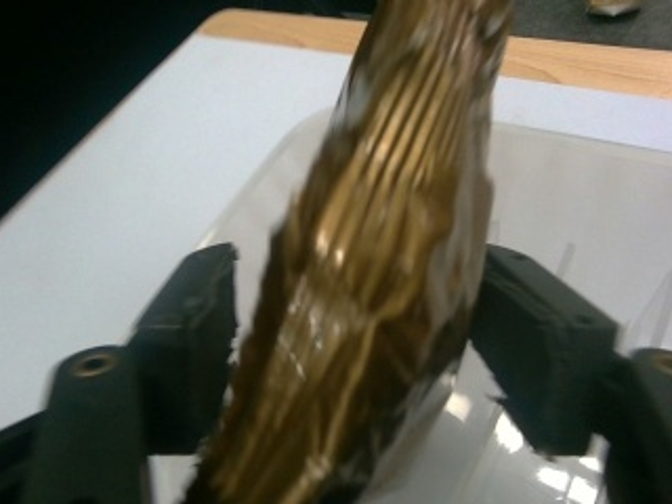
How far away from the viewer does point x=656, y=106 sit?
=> 24.2 cm
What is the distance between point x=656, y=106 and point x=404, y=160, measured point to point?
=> 24.1 cm
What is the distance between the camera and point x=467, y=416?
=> 18.3 cm
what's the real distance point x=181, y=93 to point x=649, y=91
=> 32.6 cm
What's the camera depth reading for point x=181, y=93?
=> 37.2 cm
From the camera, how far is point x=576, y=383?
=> 7.1 cm
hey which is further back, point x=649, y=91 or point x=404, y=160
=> point x=649, y=91
